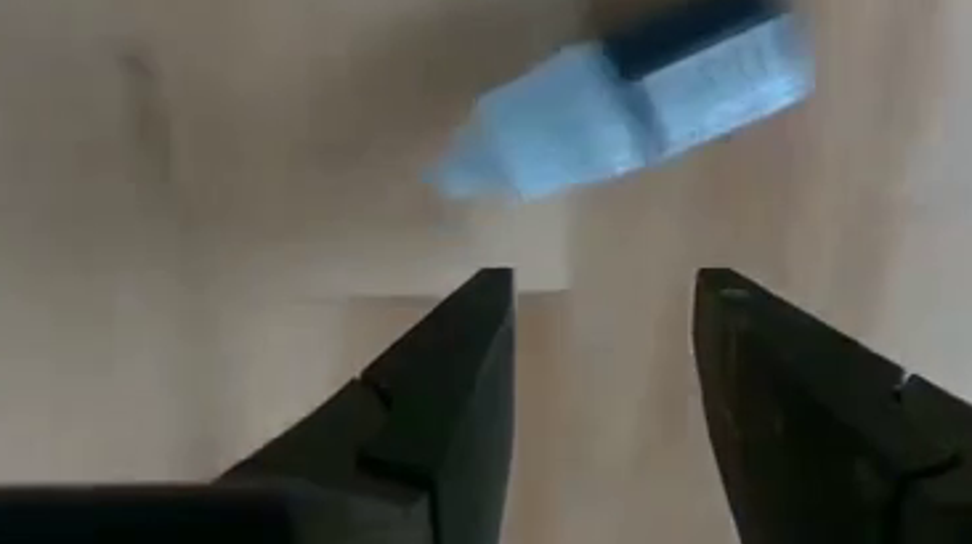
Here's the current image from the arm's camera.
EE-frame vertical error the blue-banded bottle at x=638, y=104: up by 25 millimeters
